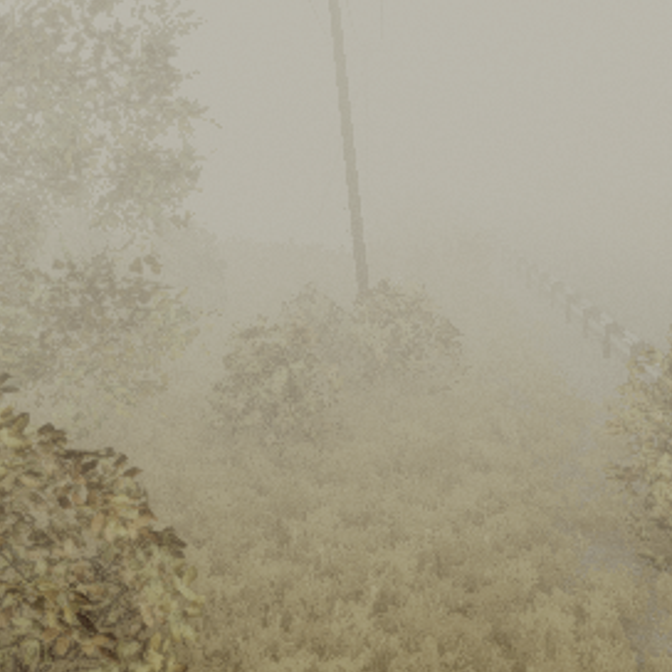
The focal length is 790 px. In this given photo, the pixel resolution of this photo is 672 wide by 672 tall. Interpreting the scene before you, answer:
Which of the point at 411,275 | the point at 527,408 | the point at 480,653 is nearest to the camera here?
the point at 480,653

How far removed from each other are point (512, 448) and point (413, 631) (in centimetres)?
596

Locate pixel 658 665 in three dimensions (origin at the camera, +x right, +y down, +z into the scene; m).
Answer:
(3.17, 3.27, 8.21)

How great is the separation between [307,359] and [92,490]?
305 inches

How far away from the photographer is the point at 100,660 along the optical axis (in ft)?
24.1

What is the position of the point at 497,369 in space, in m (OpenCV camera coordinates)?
(3.74, 0.78, 19.03)

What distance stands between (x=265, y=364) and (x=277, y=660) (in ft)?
20.5

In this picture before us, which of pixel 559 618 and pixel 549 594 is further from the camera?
pixel 549 594

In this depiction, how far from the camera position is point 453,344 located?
17110 mm

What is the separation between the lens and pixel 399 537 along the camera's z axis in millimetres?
11156

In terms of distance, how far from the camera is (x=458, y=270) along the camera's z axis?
2921cm

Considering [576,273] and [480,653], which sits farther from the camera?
[576,273]

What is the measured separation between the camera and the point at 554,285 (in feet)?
84.8

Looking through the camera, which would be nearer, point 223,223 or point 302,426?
point 302,426

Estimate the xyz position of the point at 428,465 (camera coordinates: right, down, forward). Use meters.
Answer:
(1.46, 2.11, 13.13)

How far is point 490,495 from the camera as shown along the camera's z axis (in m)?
12.4

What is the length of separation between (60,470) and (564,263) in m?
30.6

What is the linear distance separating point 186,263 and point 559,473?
1494 cm

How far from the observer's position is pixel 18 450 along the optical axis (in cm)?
590

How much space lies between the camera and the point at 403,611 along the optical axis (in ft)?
28.1

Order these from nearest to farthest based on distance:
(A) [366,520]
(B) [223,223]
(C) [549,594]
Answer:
(C) [549,594] < (A) [366,520] < (B) [223,223]
